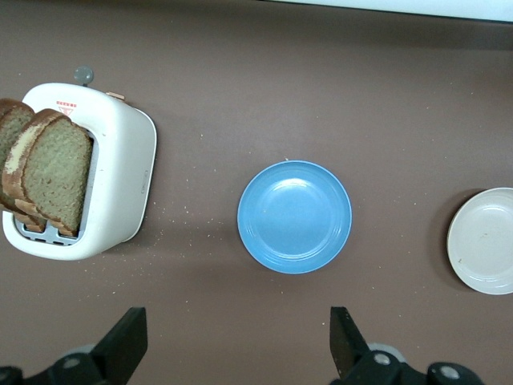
Q1. what correction lines the end effector up with the white toaster at (122, 131)? horizontal and vertical
A1. Left: 6.5 inches; up: 4.9 inches.

Q2. Where does the blue plate at (294, 216) sit, left or right, with respect to the gripper?
A2. Right.

Q3. How far forward along the approach axis does the blue plate at (294, 216) sit relative to the gripper's fingertips?
A3. 15.4 inches.

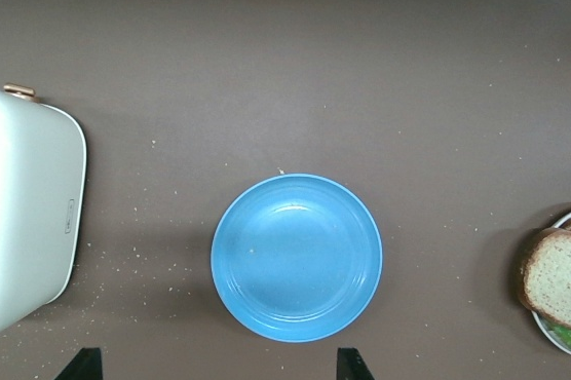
Q4. what correction lines the end effector up with the toaster at (1, 155)? horizontal and vertical
A4. Left: 7.1 inches; up: 3.5 inches.

Q5. Where does the blue plate at (296, 255) sit, left or right, with respect to the gripper?
A5. Right.

Q6. How far forward along the approach axis does the toaster at (1, 155) sit relative to the gripper's fingertips?
A6. 6.0 inches.

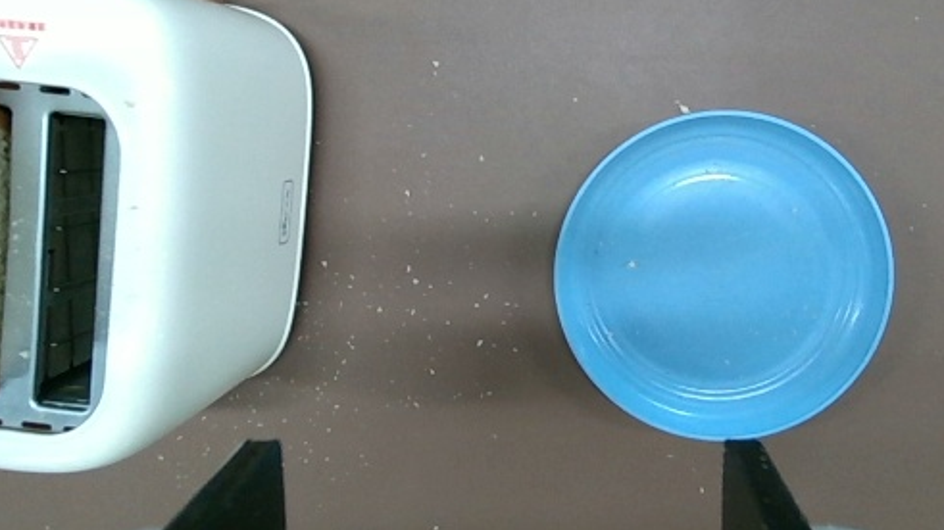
Q7. what correction lines the end effector up with the toaster at (154, 98)? horizontal and vertical
A7. Left: 6.1 inches; up: 3.2 inches.

Q8. Where does the blue plate at (723, 260) sit, left or right, with respect to the gripper?
A8. Right.

Q9. How far forward along the approach axis does the blue plate at (723, 260) sit relative to the gripper's fingertips?
A9. 11.4 inches.

